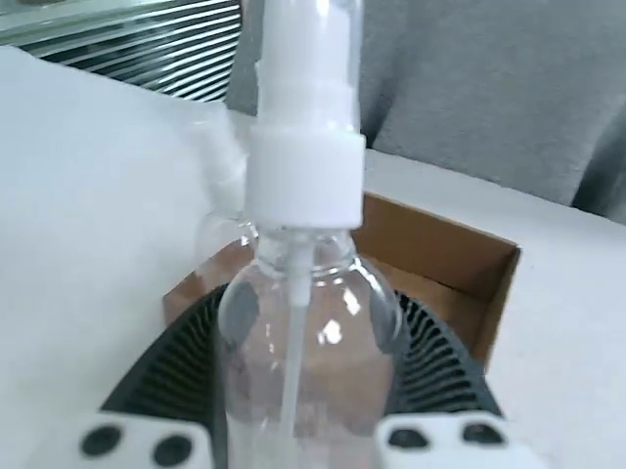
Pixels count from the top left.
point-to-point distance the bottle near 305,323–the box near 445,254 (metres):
0.24
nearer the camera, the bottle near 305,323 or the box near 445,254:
bottle
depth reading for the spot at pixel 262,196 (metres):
0.09
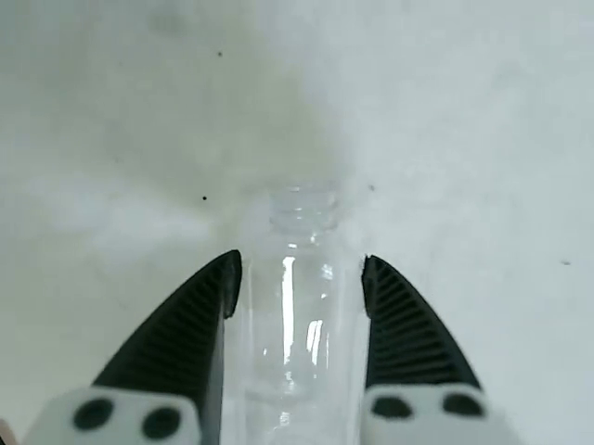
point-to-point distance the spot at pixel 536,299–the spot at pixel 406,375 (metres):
0.11
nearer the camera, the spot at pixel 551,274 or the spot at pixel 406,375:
spot at pixel 406,375
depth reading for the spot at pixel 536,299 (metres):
0.17
